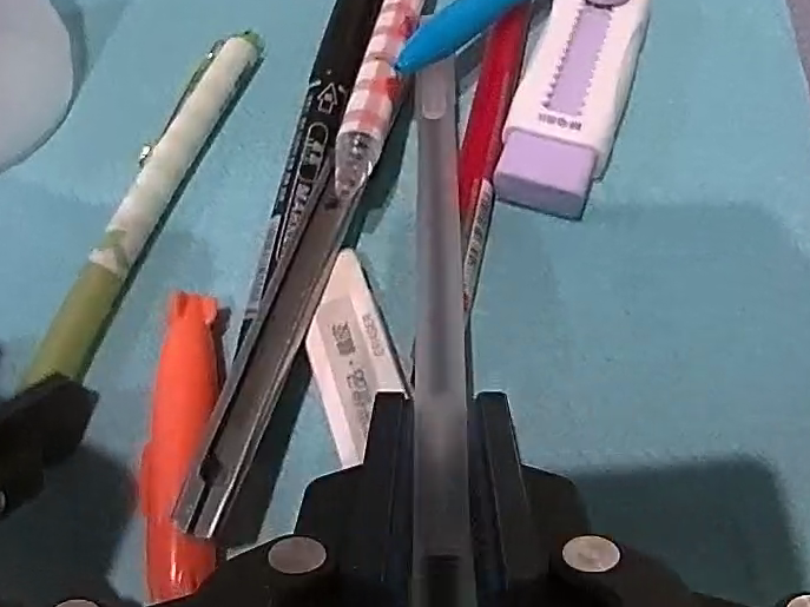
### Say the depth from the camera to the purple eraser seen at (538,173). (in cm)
15.3 cm.

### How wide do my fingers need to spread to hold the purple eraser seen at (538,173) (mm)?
20 mm.

